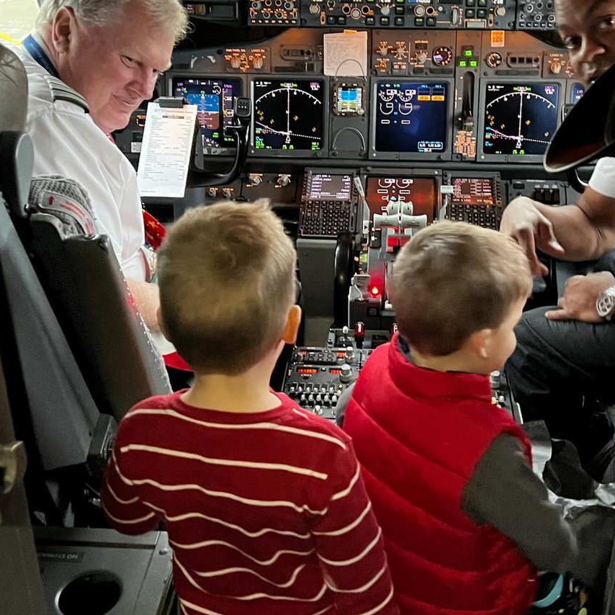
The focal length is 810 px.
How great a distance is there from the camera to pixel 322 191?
3.59 meters

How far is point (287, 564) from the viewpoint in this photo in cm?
110

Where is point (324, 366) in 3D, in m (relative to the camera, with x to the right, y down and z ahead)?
(0.05, 0.19, 2.58)

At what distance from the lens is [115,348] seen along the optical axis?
1.48 metres

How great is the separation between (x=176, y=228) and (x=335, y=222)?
2.40 m

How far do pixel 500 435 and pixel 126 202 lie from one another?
1.11 m

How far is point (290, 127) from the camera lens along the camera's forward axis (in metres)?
3.67

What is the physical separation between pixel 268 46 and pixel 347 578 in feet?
9.76

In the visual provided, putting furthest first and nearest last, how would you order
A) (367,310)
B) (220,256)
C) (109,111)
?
1. (367,310)
2. (109,111)
3. (220,256)

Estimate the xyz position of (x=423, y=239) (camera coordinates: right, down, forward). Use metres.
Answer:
(0.19, -0.11, 1.30)

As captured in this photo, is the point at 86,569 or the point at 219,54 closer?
the point at 86,569

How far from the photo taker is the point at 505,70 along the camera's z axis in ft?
11.5

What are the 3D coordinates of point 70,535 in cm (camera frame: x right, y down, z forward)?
(-41, 39, 143)

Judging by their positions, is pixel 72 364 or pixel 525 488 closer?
pixel 525 488

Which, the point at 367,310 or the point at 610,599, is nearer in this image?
the point at 610,599

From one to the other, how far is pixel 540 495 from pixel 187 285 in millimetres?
595

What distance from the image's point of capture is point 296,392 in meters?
2.46

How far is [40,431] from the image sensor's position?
4.78ft

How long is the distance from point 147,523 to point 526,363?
1356mm

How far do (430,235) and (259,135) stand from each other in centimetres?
252

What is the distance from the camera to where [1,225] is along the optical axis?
1293 mm

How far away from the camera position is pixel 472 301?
121 cm

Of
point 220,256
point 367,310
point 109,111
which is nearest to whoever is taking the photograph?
point 220,256
